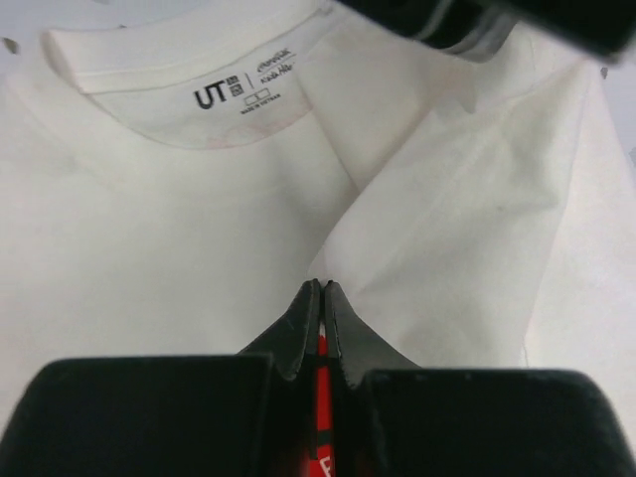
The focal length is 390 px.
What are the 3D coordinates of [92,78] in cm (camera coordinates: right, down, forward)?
(-10.8, -7.7, 17.9)

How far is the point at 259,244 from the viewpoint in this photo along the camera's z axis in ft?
0.604

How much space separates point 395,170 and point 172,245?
10.9 centimetres

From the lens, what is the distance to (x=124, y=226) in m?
0.184

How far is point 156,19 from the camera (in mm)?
177

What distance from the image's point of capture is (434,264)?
0.168 metres

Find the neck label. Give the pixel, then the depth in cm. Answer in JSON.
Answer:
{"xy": [244, 93], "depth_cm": 17.9}

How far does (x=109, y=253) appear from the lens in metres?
0.185

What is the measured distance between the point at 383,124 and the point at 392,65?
26 millimetres

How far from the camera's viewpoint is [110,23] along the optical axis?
177 mm

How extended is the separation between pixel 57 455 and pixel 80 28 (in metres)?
0.209

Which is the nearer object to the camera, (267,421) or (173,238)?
(267,421)

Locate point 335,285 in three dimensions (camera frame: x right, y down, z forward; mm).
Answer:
(3, 14, 138)

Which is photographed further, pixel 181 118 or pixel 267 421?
pixel 181 118

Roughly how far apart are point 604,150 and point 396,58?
0.349 feet

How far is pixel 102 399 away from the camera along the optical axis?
1.24 inches

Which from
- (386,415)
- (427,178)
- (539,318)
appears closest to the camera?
(386,415)

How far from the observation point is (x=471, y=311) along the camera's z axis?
167 mm
